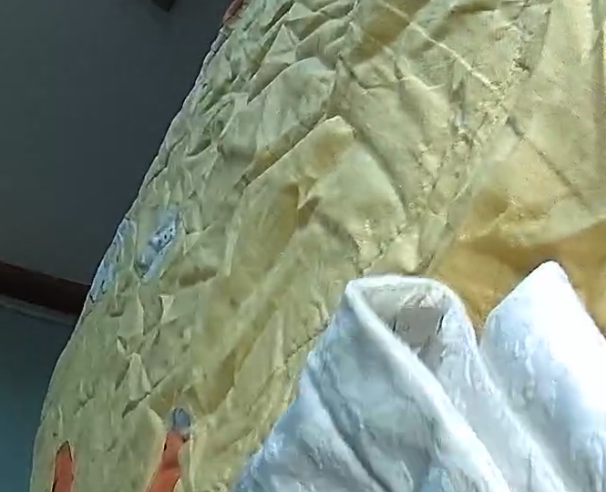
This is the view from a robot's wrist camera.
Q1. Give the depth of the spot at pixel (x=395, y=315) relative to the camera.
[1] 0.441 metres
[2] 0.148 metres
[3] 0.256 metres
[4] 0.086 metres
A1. 2

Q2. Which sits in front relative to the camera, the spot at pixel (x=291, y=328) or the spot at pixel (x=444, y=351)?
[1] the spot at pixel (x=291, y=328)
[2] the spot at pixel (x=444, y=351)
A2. 2

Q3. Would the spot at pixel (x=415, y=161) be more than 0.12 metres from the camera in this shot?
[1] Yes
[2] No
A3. 1

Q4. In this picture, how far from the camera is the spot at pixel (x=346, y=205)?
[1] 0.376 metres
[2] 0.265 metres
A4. 2

